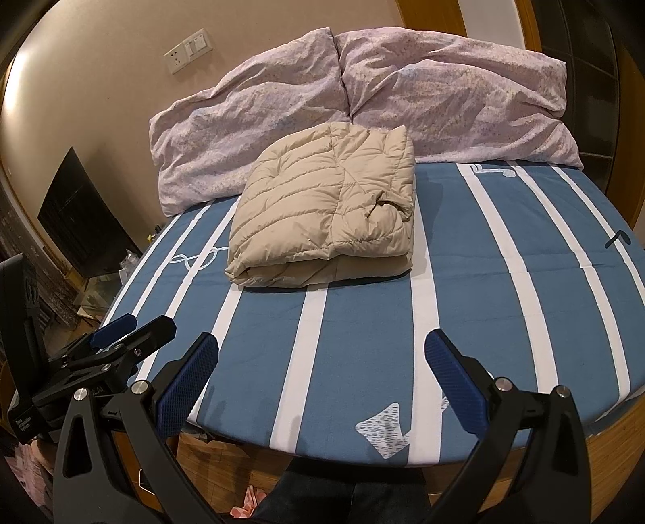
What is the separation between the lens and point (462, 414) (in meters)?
0.07

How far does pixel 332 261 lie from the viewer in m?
0.30

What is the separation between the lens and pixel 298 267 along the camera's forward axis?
31.0cm

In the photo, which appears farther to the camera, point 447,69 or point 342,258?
point 447,69

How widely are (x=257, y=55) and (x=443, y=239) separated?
0.59m

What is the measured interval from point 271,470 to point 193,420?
0.83 meters

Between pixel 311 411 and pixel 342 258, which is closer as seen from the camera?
pixel 311 411

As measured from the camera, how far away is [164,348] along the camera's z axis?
0.32 metres

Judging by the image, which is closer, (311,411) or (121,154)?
(311,411)

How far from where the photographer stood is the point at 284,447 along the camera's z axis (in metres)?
0.19

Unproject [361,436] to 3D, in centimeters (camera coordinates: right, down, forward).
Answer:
(3.6, 15.8, 18.2)

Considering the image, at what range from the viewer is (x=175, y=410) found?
0.07m

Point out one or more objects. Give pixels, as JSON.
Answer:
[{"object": "cluttered low stand", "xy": [100, 293]}]

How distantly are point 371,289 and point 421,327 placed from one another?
8.1cm

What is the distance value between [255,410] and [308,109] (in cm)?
56.8

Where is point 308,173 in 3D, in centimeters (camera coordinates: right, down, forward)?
(-1.9, -13.2, 35.4)

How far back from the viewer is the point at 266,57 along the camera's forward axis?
1.408ft

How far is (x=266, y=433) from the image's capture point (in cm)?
20.4
